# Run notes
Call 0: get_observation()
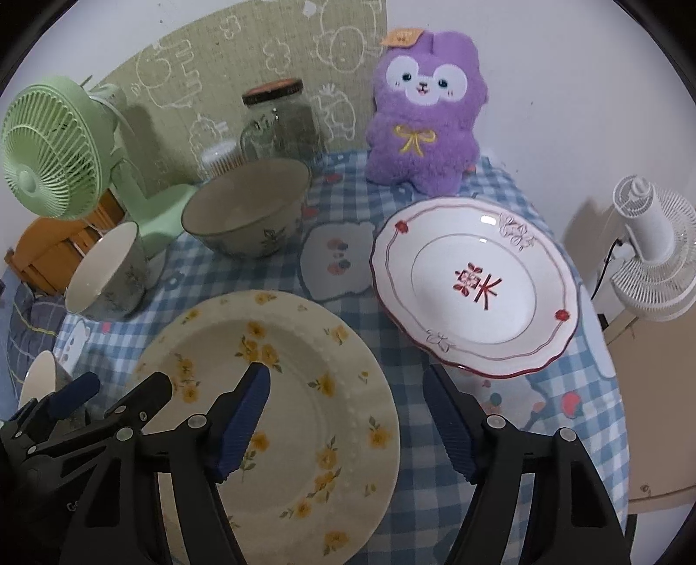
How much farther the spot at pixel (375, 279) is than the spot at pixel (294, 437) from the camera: 3 cm.
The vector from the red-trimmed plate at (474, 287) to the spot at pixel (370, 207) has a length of 14 cm.
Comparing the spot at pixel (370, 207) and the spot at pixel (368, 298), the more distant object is the spot at pixel (370, 207).
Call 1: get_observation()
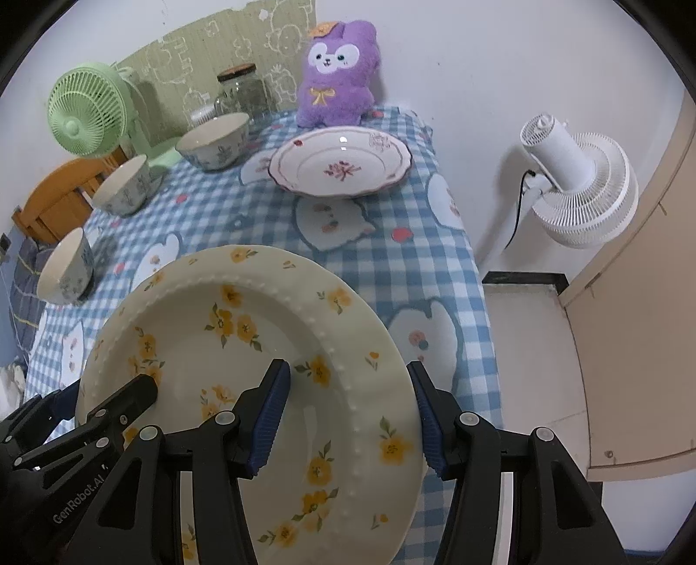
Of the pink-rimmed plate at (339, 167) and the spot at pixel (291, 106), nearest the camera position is the pink-rimmed plate at (339, 167).
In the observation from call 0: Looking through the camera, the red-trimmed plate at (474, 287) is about 20 cm away.
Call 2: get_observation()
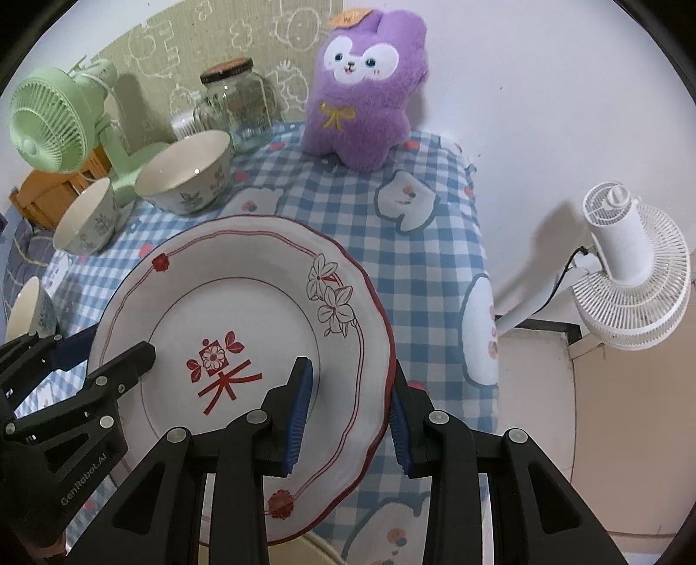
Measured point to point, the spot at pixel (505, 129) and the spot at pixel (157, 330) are 50 cm apart.
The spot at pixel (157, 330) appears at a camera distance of 14 cm.
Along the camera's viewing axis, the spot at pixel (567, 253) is 51 cm out.
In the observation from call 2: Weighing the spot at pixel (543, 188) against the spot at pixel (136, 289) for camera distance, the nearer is the spot at pixel (136, 289).
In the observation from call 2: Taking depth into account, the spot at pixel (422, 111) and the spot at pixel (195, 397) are 43 cm apart.
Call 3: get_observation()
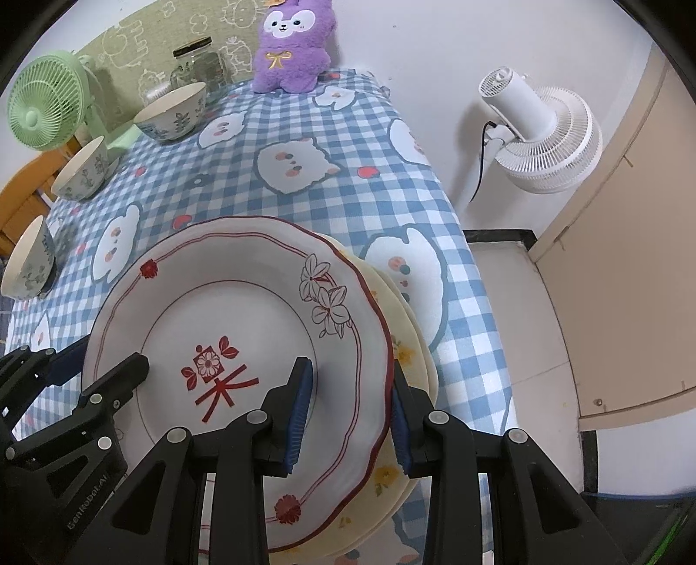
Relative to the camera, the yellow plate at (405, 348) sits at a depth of 13 cm.
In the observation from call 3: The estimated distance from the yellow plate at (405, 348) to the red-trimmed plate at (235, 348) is 9 cm.
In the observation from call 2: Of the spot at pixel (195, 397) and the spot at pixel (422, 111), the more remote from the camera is the spot at pixel (422, 111).
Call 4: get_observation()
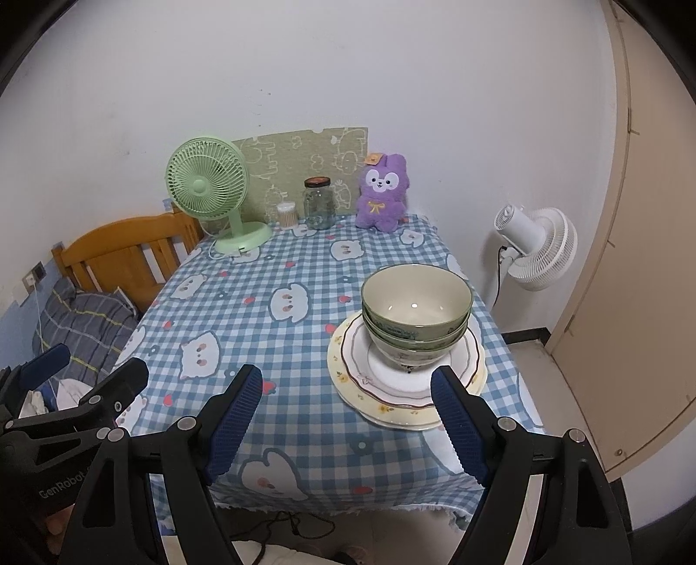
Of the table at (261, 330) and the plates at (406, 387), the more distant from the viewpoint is the table.
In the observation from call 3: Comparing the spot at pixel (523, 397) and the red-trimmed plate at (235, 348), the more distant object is the spot at pixel (523, 397).
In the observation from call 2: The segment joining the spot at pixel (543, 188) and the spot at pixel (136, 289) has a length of 60 cm.
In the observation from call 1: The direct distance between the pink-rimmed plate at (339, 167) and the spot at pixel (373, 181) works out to 5 cm.
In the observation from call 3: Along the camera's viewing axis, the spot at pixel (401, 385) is 10 cm out.
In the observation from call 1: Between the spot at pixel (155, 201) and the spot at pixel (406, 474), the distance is 48 cm.
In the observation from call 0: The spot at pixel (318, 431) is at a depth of 15 cm.
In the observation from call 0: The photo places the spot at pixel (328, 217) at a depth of 28 cm.
